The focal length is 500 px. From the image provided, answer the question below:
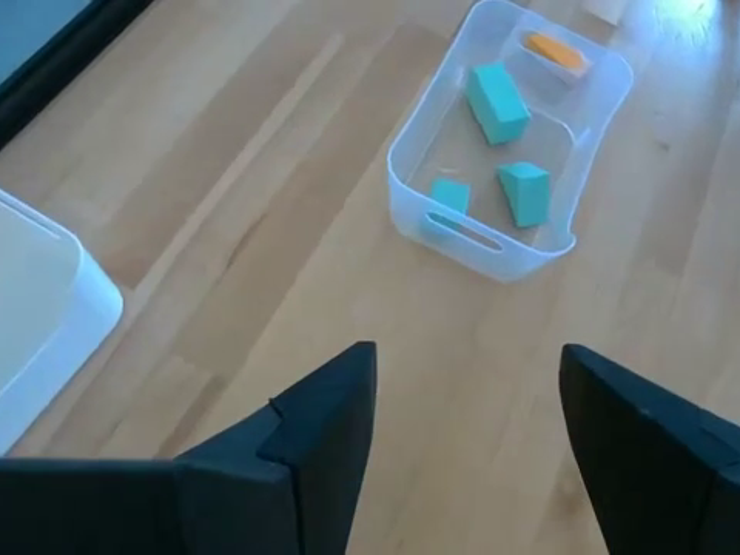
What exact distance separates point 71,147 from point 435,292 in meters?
0.301

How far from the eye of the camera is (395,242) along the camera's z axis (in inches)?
15.70

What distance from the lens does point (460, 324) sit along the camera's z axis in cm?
37.8

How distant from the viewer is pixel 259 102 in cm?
43.6

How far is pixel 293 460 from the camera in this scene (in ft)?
0.203

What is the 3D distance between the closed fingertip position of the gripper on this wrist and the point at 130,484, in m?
0.081

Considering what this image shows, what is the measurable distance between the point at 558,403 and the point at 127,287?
32.4 centimetres

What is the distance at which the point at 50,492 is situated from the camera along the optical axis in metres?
0.038

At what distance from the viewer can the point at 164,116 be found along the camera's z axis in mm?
424

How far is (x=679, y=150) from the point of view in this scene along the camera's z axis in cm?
45.4

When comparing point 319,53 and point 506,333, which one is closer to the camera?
point 506,333

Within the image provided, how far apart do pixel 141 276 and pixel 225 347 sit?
0.266ft

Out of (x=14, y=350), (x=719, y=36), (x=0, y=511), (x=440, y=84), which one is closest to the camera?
(x=0, y=511)

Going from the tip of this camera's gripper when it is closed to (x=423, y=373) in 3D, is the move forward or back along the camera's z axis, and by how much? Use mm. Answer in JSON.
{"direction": "forward", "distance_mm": 255}

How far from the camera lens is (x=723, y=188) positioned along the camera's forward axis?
0.441 m

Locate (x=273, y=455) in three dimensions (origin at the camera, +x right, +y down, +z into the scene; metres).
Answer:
(-0.012, 0.022, 0.062)

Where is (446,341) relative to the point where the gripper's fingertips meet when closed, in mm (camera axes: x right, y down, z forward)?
(36, 28, 265)

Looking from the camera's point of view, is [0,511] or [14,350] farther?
[14,350]

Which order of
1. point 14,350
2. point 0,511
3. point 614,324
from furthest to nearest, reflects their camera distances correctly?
point 614,324 → point 14,350 → point 0,511

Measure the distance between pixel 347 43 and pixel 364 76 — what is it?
40 millimetres

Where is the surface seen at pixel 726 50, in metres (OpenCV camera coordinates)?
(0.393, -0.251, 0.508)

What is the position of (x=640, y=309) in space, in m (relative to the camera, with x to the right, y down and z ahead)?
(0.225, 0.026, 0.392)

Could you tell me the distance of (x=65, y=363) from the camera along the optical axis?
32.7 cm

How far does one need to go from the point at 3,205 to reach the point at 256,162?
16.6cm

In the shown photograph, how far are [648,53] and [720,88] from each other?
0.085 m

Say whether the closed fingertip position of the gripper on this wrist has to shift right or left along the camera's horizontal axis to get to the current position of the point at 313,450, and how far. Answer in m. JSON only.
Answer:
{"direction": "left", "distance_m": 0.029}

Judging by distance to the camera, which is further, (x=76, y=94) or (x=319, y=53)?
(x=319, y=53)
